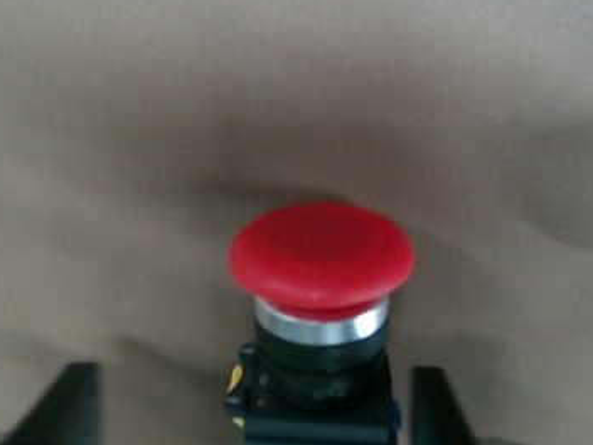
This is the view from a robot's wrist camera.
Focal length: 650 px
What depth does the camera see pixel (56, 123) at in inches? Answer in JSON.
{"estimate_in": 6.0}
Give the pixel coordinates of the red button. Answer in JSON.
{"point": [320, 253]}
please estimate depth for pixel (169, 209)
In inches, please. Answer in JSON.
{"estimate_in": 6.2}
